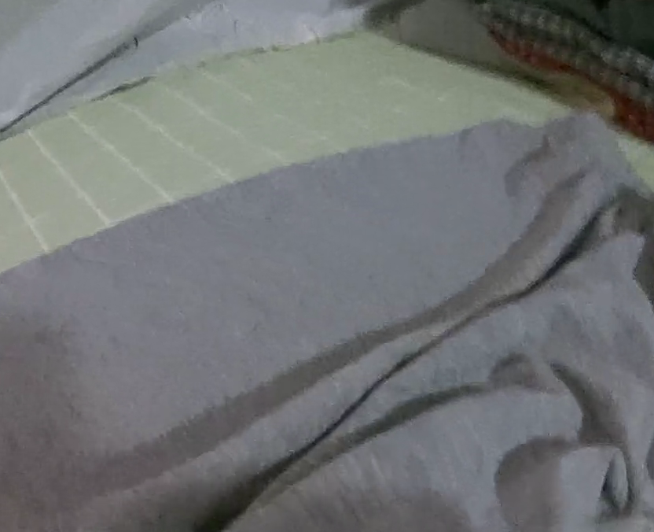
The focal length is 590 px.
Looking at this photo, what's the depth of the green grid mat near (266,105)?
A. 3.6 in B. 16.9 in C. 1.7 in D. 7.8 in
B
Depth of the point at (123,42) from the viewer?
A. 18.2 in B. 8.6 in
A
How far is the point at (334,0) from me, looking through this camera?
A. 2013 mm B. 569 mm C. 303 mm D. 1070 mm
B
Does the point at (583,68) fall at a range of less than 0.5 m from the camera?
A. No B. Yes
B
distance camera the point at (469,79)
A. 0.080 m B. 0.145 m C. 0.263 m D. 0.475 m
D
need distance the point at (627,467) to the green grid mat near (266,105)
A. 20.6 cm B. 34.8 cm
B
